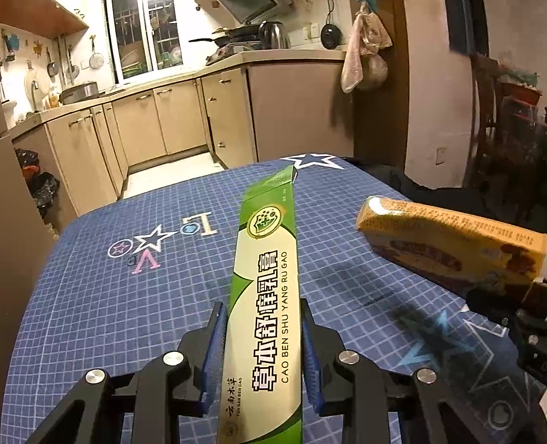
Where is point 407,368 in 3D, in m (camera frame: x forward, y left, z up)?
(0.162, -0.105, -0.110)

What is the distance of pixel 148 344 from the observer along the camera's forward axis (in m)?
0.198

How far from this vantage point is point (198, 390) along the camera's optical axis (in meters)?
0.064

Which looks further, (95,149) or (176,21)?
(176,21)

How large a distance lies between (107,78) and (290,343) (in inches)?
116.44

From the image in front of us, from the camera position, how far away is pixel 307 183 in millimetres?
442

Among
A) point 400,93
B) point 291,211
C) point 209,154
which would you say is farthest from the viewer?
point 209,154

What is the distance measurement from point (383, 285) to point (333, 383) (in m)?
0.194

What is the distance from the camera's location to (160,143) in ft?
7.334

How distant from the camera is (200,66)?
2.391 metres

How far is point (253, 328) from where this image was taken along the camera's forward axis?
102 millimetres

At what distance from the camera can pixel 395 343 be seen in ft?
0.600

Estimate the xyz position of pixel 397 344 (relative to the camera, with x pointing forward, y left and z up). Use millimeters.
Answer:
(182, -102, -98)

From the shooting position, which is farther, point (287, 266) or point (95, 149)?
point (95, 149)

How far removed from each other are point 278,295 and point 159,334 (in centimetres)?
16.0

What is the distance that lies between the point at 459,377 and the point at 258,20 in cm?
220.8

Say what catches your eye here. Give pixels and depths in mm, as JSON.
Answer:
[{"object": "counter", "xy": [96, 289], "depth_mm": 258}]

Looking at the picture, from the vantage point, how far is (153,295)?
0.248 metres
